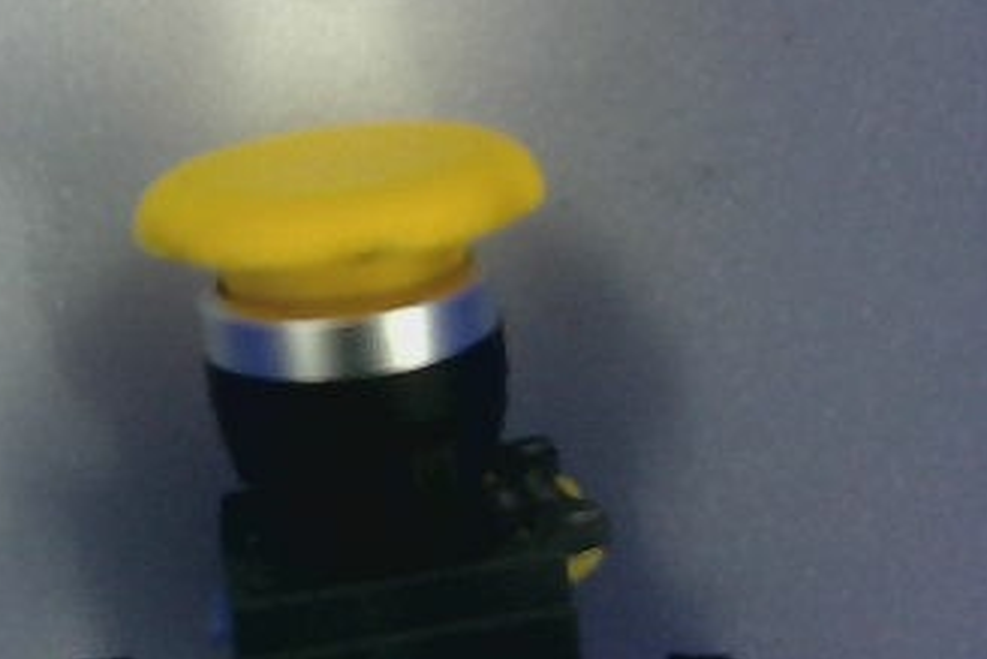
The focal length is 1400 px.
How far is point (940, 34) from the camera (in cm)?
16.7
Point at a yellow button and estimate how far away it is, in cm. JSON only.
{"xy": [326, 221], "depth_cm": 13.7}
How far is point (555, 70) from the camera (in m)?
0.17
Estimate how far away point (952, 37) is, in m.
0.17
